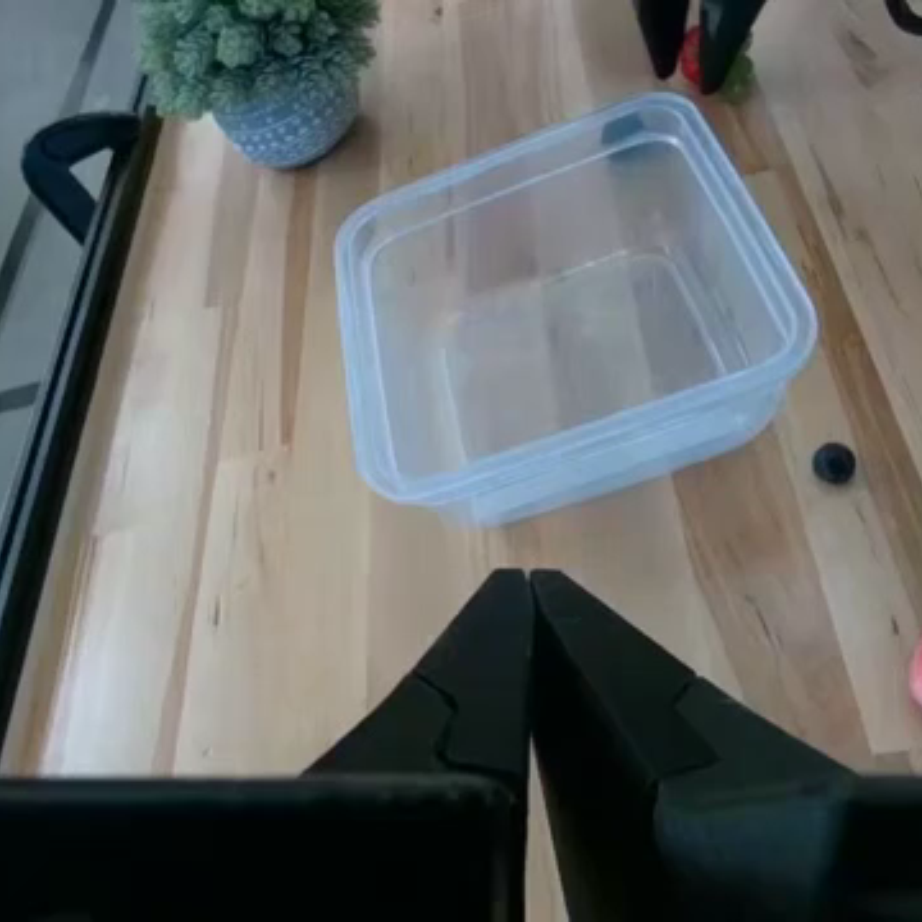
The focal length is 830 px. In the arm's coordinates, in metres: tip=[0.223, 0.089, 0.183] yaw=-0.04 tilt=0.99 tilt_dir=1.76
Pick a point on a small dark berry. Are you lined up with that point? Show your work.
Small dark berry: pixel (836, 462)
Where the gripper would land if it went straight down: (708, 855)
Gap right in the picture ≈ 0.069 m
Gap up in the picture ≈ 0.129 m
Picture right, in the arm's axes = (cos(yaw), sin(yaw)) = (cos(-0.04), sin(-0.04)) = (0.999, -0.040)
Picture up, in the arm's axes = (-sin(yaw), cos(yaw)) = (0.040, 0.999)
Move = gap right × picture right + gap up × picture up = 0.069 × (0.999, -0.040) + 0.129 × (0.040, 0.999) = (0.074, 0.126) m
New position = tip + move = (0.223, 0.089) + (0.074, 0.126) = (0.297, 0.215) m
Length of the move = √(0.074² + 0.126²) = 0.146 m
Lined up (within 0.02 m)? 0.146 ≥ 0.02, so no
